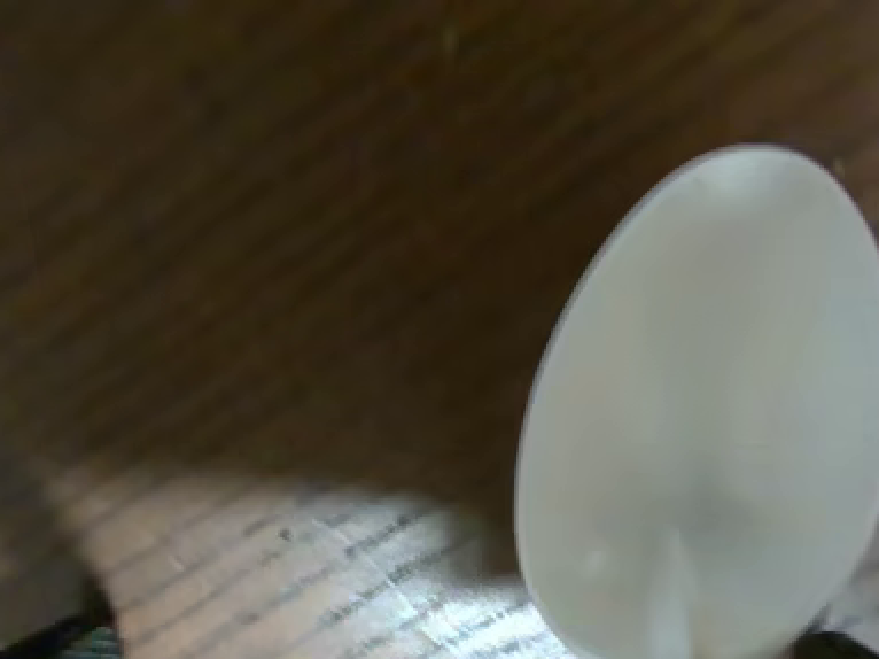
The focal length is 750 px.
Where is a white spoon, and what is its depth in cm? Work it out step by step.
Pixel: (717, 412)
Edges: (574, 648), (855, 207)
Size in the image = √((855 - 574)² + (648 - 207)²) = 523 px
Actual size ≈ 5.9 cm
Depth = focal length × actual size / size in the image = 750 × 5.9 / 523 = 8.5 cm
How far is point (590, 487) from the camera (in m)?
0.086
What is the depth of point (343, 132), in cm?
7.3
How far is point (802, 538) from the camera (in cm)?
8.8
